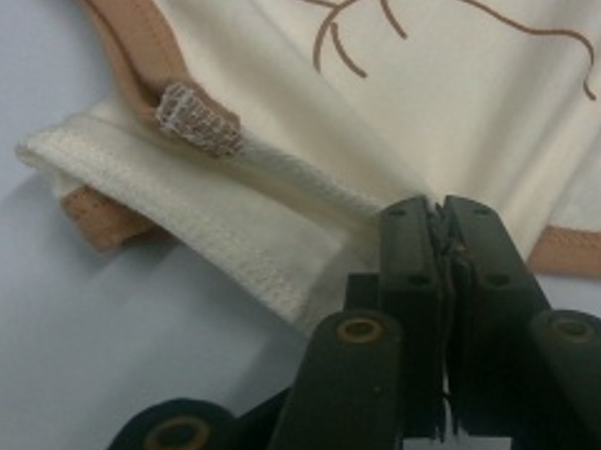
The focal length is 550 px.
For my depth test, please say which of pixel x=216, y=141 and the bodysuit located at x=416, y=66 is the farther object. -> The bodysuit located at x=416, y=66.
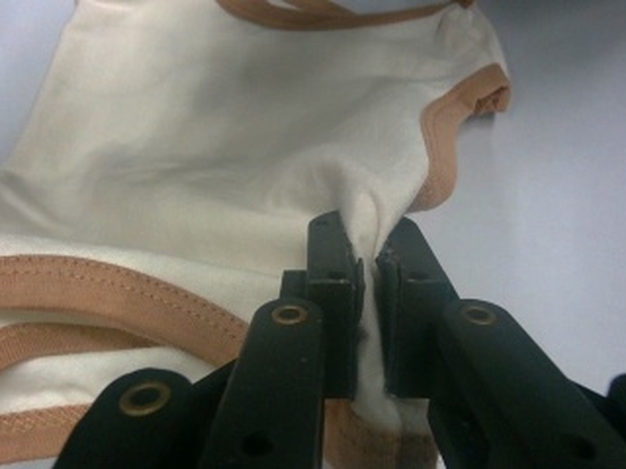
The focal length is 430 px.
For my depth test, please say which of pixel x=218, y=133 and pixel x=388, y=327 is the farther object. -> Pixel x=218, y=133.
